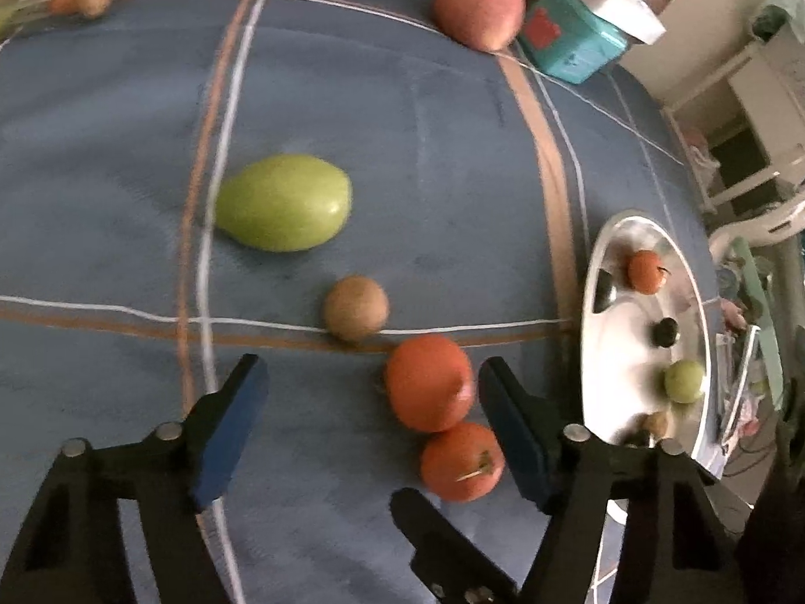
Within the frame, could more equal-width items be lined up side by side to the left of the teal box at (567, 34) than to its right?

yes

In the camera image, the small brown kiwi at (355, 308) is absent from which side of the stem at (484, 466): right or left?

right

Which way should a virtual pan shift the view, left or right, so that the teal box at (567, 34) drifts toward the centre?

right

If my eyes are on the small brown kiwi at (355, 308) and I'm where the camera is, should I glance right or left to spot the stem at (484, 466)?

right

